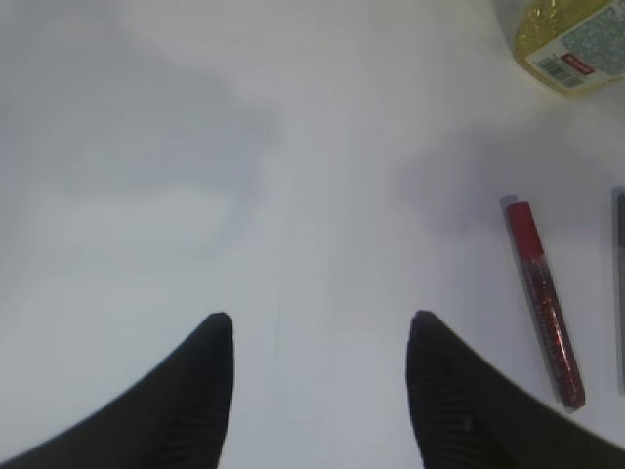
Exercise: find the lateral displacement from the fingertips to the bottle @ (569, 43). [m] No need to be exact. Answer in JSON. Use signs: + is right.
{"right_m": 0.13}

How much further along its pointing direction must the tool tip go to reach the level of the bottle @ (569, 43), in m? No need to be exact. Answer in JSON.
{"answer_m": 0.17}

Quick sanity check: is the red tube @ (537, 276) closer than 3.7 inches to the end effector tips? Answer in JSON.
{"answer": false}

